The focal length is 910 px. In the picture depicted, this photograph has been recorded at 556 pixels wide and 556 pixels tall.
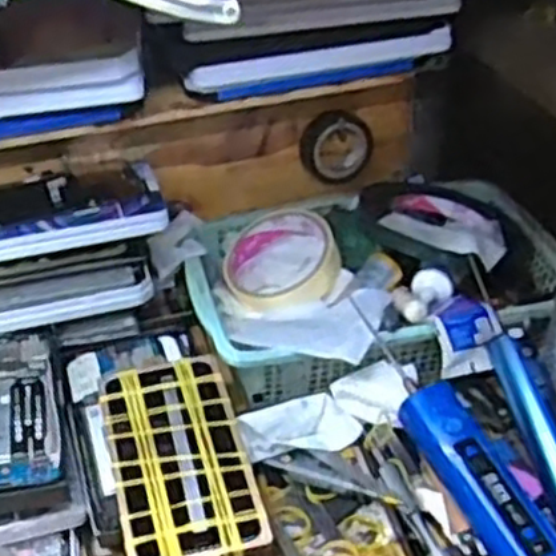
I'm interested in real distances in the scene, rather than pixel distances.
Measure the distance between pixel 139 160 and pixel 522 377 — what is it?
0.326 m

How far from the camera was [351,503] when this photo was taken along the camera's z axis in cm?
58.8

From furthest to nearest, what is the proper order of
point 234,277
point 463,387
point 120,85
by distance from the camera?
point 234,277, point 463,387, point 120,85

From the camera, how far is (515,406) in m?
0.598

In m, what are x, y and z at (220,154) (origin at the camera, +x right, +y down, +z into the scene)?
(-0.047, -0.097, 0.738)

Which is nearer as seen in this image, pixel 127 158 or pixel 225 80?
pixel 225 80

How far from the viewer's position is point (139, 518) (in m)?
0.529

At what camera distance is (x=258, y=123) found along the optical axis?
29.00 inches

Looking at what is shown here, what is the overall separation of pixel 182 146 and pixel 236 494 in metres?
0.302

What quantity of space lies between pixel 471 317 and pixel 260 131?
226mm

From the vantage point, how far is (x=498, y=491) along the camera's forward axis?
1.767ft

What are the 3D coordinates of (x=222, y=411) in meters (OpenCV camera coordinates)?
(-0.036, 0.088, 0.592)

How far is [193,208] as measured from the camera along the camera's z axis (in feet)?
2.484

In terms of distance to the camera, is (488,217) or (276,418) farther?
(488,217)

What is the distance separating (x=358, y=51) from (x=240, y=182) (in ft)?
0.530

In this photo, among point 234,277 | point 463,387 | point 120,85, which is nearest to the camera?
point 120,85

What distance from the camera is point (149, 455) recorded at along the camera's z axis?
0.564 m

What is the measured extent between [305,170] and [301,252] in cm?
7.6

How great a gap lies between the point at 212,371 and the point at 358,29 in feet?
0.804

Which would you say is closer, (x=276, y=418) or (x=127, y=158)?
(x=276, y=418)

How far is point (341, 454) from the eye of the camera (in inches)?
24.63

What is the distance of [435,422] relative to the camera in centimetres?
56.8

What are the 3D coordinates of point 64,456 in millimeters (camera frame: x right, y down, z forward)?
(-139, 116, 577)
